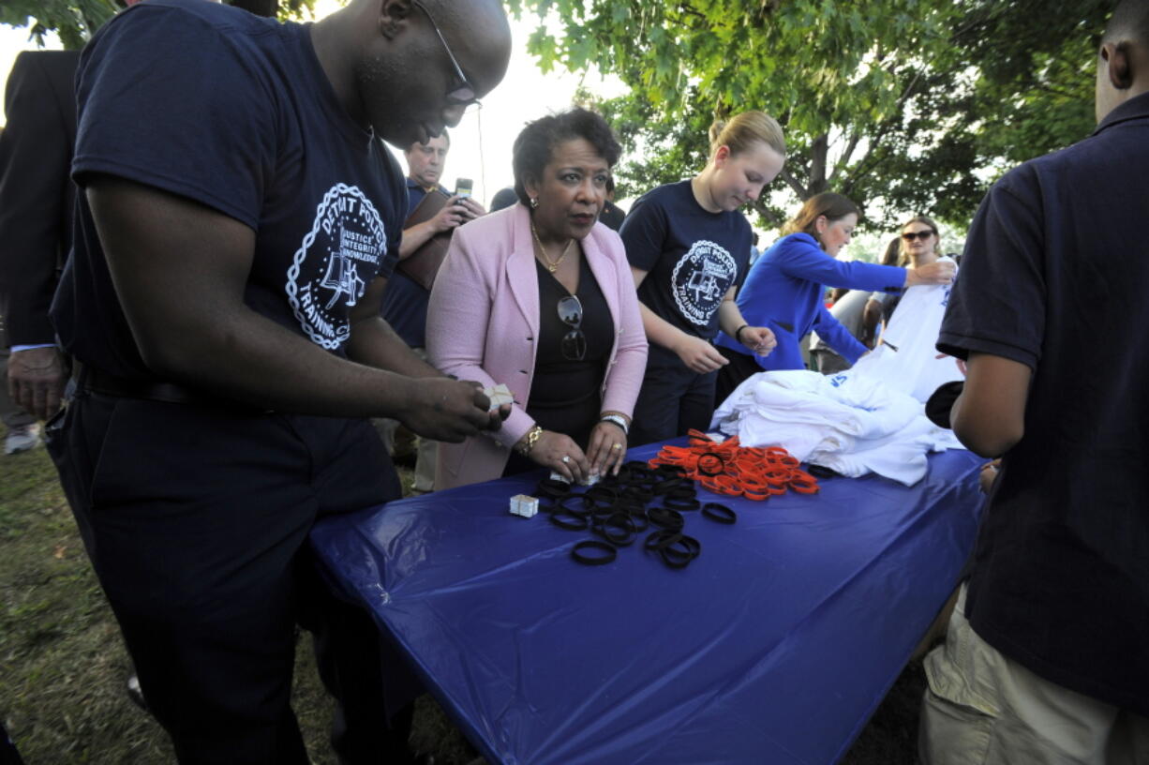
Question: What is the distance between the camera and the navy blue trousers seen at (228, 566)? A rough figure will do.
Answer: 0.9 m

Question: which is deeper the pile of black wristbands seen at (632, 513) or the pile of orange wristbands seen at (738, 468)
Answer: The pile of orange wristbands

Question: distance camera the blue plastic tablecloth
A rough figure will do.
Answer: 0.9 m

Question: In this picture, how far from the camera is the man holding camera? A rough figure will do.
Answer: 2.3 m

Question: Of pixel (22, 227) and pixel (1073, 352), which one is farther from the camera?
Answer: Pixel (22, 227)

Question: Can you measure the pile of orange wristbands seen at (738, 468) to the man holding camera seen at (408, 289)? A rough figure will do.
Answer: 1.4 m

